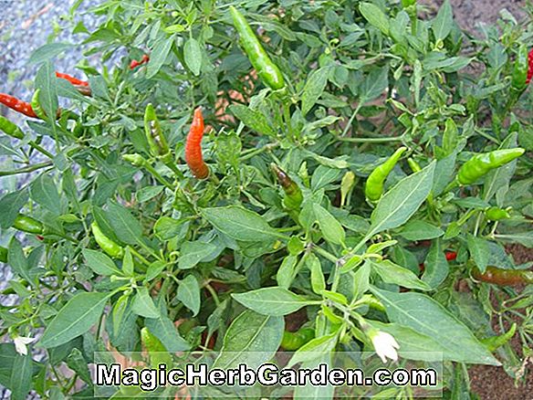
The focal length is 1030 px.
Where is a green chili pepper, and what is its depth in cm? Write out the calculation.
Pixel: (257, 53)
Edge pixels: (230, 7), (278, 89)
Size in the image = √((278 − 230)² + (89 − 7)²) = 95 px
Actual size ≈ 5.5 cm
Depth = focal length × actual size ÷ size in the image = 1030 × 5.5 ÷ 95 = 59.6 cm
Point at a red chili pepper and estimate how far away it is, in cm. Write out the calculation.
Pixel: (196, 147)
Edge pixels: (195, 110), (198, 178)
Size in the image = √((198 − 195)² + (178 − 110)²) = 68 px
Actual size ≈ 3.7 cm
Depth = focal length × actual size ÷ size in the image = 1030 × 3.7 ÷ 68 = 56.0 cm
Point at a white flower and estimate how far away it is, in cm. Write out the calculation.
Pixel: (384, 345)
Edge pixels: (375, 331), (395, 360)
Size in the image = √((395 − 375)² + (360 − 331)²) = 35 px
Actual size ≈ 1.6 cm
Depth = focal length × actual size ÷ size in the image = 1030 × 1.6 ÷ 35 = 47.1 cm
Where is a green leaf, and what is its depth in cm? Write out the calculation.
Pixel: (435, 325)
Edge pixels: (371, 288), (500, 364)
Size in the image = √((500 − 371)² + (364 − 288)²) = 150 px
Actual size ≈ 7.3 cm
Depth = focal length × actual size ÷ size in the image = 1030 × 7.3 ÷ 150 = 50.1 cm
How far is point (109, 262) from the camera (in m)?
0.573
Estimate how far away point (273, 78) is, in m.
0.592
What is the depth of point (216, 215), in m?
0.542
